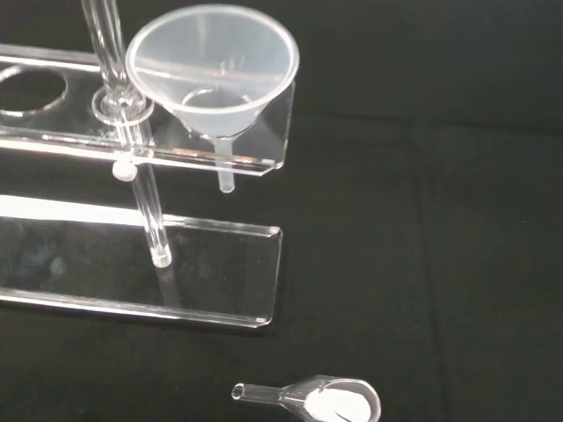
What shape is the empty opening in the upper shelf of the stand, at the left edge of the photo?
Round
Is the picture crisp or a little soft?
The picture is a little soft, with fine edges and details slightly blurred.
Please give distance of the stand @ (x=212, y=273) from point (x=209, y=88). Answer in centimeters. Digits only.
19.1
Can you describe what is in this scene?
A clear two-level stand sits on a black surface, holding a translucent funnel and a clear tube that passes down through its upper shelf. Near the bottom of the photo, a small clear scoop-like vessel with a narrow stem lies on the surface with something white in it. The right side of the scene is empty black surface.
dist the funnel @ (x=213, y=66) to point (x=63, y=35)? Answer in centimeters. Digits only.
41.5
